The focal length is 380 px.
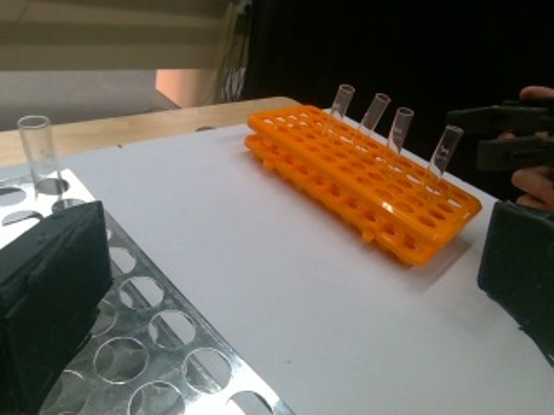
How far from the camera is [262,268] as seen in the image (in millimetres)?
305

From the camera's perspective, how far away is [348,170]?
1.253ft

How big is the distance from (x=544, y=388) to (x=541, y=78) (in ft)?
2.988

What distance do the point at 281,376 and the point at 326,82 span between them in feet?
4.335

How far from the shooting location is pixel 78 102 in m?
1.881

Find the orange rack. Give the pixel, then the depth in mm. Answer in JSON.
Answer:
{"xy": [364, 185], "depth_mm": 360}

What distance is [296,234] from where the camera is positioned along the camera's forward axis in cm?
35.3

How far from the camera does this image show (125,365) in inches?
5.40

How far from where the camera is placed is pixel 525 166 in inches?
12.41

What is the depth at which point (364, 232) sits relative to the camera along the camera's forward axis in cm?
35.7

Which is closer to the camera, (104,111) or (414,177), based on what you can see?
(414,177)

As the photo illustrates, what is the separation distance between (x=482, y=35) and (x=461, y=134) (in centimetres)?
85.5

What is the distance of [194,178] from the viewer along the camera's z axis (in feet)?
1.255

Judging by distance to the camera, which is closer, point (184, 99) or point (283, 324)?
point (283, 324)

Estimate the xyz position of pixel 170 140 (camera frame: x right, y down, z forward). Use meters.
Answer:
(-0.125, -0.078, 0.433)

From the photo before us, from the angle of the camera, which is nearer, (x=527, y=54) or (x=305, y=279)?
(x=305, y=279)

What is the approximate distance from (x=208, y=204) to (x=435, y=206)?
0.701ft

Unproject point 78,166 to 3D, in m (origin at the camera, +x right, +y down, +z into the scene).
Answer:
(-0.190, -0.039, 0.348)
